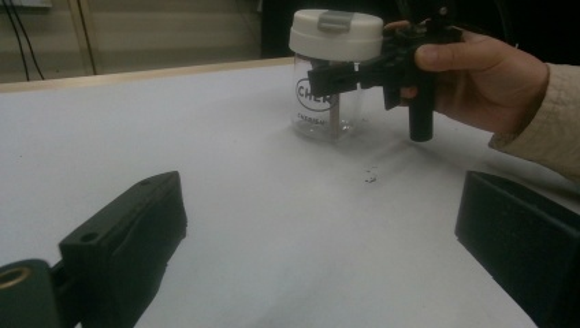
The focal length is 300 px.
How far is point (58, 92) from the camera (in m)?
0.332
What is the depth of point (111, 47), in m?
1.297
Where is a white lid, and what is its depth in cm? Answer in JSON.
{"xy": [333, 36], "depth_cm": 23.8}
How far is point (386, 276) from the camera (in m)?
0.180
